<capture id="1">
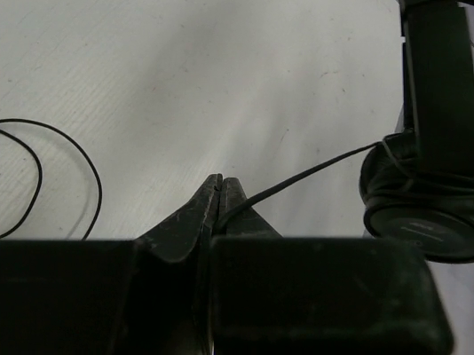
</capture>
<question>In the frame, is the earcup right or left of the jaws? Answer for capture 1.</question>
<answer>right</answer>
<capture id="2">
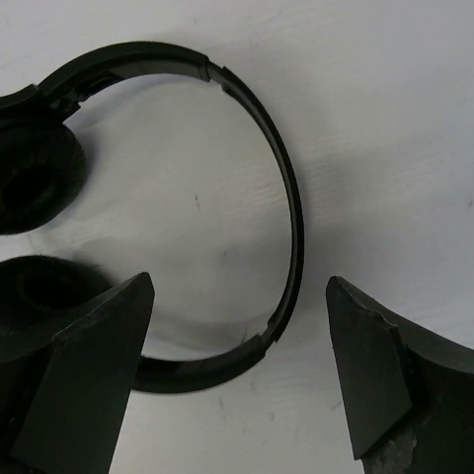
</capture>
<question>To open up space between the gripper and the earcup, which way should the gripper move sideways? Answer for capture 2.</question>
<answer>right</answer>
